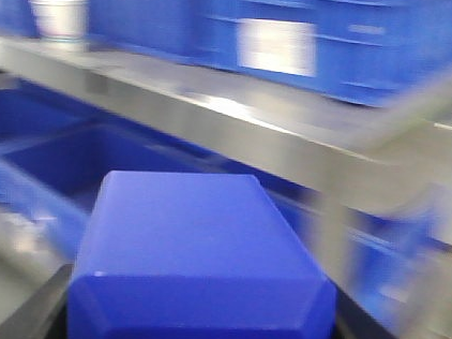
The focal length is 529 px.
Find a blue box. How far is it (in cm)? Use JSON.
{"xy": [194, 244], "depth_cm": 10.1}
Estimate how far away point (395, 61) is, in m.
0.710
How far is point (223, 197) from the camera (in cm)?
12.8
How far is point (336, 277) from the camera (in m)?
0.613
